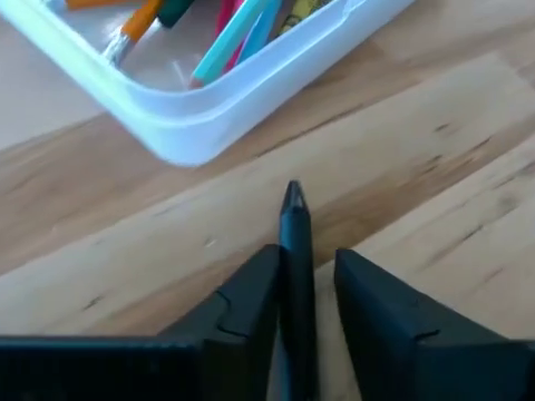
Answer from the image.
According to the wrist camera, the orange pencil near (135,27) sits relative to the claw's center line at 67 millimeters up.
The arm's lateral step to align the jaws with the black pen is 6 millimeters left.
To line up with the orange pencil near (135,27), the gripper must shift left.
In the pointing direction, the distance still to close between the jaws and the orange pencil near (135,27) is 9 millimeters.
